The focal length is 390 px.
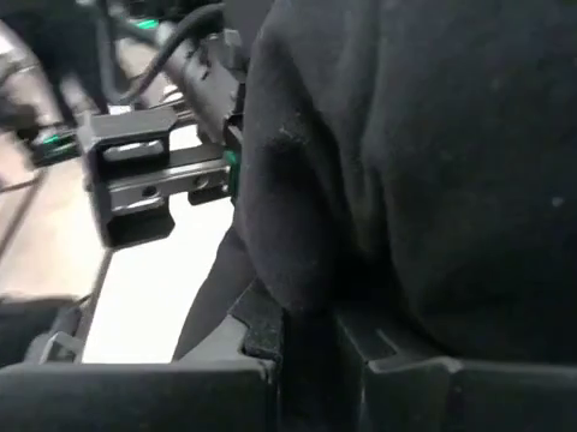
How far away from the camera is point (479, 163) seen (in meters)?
0.065

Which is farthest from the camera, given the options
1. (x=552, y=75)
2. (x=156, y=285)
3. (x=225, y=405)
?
(x=156, y=285)

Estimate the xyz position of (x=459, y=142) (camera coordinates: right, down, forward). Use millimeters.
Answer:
(27, -12, 65)

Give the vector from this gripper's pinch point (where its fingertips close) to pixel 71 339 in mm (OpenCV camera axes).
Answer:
(-255, 125, 321)

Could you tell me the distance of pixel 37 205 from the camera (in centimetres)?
212.8

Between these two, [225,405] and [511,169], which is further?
[511,169]

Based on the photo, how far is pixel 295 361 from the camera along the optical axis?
8.1 centimetres

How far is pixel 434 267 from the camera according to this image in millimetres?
71

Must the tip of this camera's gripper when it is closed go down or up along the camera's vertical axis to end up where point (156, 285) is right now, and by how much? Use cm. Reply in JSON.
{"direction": "down", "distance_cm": 6.5}

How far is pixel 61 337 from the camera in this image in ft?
1.390

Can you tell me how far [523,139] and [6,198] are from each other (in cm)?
286.2

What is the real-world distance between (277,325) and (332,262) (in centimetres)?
2.1

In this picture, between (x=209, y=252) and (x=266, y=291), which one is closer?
(x=266, y=291)

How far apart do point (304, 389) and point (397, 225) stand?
1.54 inches

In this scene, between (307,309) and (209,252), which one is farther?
(209,252)

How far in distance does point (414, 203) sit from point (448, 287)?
0.016 metres

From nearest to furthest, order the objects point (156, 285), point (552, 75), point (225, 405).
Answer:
point (225, 405) < point (552, 75) < point (156, 285)

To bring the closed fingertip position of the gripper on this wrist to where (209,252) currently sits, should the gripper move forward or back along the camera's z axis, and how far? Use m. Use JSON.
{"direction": "forward", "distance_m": 0.367}

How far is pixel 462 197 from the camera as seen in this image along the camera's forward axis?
0.220 feet

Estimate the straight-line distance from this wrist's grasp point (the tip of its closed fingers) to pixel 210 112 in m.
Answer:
0.113

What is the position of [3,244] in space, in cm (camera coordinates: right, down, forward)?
(-155.1, 15.4, 197.0)

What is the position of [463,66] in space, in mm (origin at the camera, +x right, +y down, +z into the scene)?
(27, -23, 62)

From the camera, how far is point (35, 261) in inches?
70.78

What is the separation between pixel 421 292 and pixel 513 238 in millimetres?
18

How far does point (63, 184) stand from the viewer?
2.205 metres

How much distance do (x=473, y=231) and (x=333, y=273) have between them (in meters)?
0.030

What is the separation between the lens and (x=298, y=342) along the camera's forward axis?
0.082m
